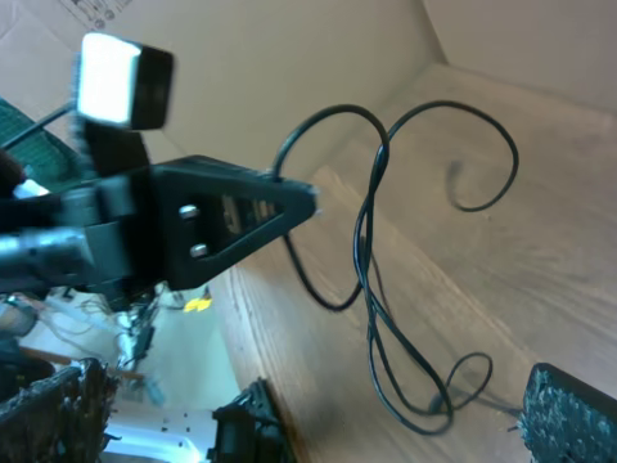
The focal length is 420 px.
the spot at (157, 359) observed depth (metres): 2.465
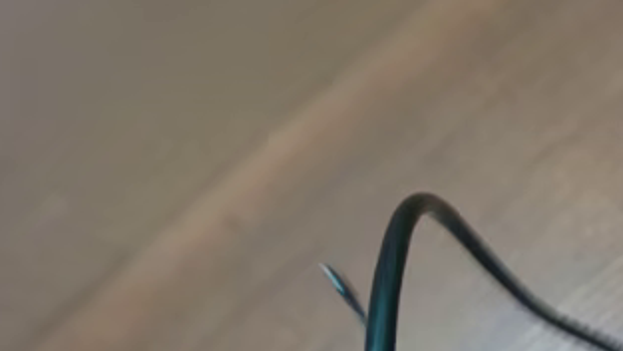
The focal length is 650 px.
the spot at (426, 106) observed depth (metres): 0.668
